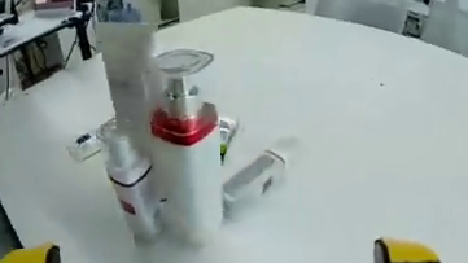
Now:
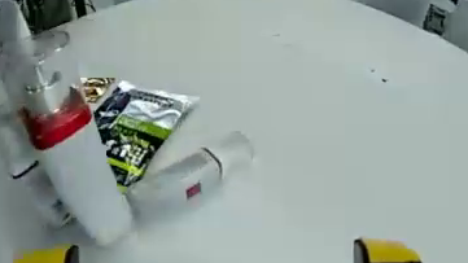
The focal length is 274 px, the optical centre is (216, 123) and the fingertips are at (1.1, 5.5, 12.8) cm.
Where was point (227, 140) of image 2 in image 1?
[281, 143]
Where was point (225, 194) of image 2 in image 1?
[285, 193]
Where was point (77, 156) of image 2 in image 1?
[201, 157]
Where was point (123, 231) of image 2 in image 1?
[216, 229]
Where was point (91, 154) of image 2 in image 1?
[209, 156]
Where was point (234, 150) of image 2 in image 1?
[290, 151]
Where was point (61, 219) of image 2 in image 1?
[156, 226]
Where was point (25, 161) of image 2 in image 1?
[136, 170]
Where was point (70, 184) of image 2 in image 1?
[189, 184]
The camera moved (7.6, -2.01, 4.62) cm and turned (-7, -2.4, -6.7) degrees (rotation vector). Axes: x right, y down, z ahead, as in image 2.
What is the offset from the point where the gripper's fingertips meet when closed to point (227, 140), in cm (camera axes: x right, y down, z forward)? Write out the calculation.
Same point in image 1: (281, 143)
Lens distortion: small
With the camera's turn undone = (281, 143) rotated by (7, 2.4, 6.7) degrees = (292, 118)
Shift in x = 292 − 227 = 65 px
Pixels from centre = 292 − 216 = 76 px
Depth = (focal length × move right − pixels from centre × move ahead) / shift = (274 × 7.6 − 76 × 4.62) / 65 = (2082.4 − 351.12) / 65 = 1731.28 / 65 = 26.6 cm
Right of the camera = (x − centre x) × depth / focal length = (227 − 216) × 26.6 / 274 = 1.1 cm
Down from the camera = (y − centre y) × depth / focal length = (140 − 123) × 26.6 / 274 = 1.7 cm
Offset = (right, down, depth) − fingertips = (1.1, 1.7, 26.6) − (1.1, 5.5, 12.8) = (0.0, -3.8, 13.8) cm
Would closing now pinch that exact spot? no
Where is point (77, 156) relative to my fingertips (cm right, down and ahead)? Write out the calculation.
Same point in image 1: (201, 157)
Lens distortion: too large to triangulate
Estimated depth ≈ 13.4 cm
Right of the camera ≈ -7.6 cm
Down from the camera ≈ 1.8 cm
Offset = (right, down, depth) − fingertips = (-7.6, 1.8, 13.4) − (1.1, 5.5, 12.8) = (-8.7, -3.7, 0.6) cm
Would closing now pinch that exact spot? no
